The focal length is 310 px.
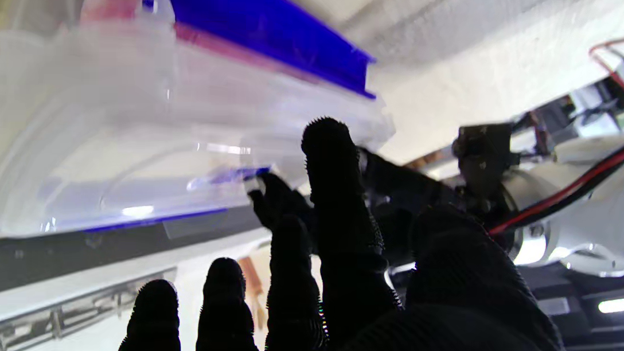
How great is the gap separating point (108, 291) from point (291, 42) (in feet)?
1.551

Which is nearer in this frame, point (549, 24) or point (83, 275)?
point (549, 24)

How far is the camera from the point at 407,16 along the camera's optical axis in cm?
21.8

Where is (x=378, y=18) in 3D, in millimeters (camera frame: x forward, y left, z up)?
(210, -44, 103)

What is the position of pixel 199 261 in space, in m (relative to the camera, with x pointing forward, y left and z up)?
(0.590, 0.213, -0.163)

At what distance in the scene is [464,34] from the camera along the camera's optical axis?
0.886 ft

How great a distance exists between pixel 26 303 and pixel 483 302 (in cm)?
51.4

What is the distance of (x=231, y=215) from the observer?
0.698 m

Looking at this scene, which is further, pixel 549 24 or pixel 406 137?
pixel 406 137

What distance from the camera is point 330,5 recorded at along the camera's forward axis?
7.17 inches

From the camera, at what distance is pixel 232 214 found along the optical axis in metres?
0.703

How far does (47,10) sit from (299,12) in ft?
0.347

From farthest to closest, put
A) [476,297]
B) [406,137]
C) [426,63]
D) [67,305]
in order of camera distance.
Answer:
[406,137] > [67,305] > [426,63] > [476,297]

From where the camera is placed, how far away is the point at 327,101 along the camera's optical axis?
0.156m

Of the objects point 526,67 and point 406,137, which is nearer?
point 526,67

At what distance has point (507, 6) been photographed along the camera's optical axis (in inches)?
9.78

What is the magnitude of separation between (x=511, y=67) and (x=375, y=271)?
1.422 ft

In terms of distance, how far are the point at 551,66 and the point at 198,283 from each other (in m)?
0.669

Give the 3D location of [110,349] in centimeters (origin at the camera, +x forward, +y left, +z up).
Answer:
(42.0, 27.8, -24.0)

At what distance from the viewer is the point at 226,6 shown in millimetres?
135

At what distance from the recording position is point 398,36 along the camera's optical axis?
0.240 m

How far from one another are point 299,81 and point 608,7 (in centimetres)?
37.4

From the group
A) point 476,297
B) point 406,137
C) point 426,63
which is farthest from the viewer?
point 406,137
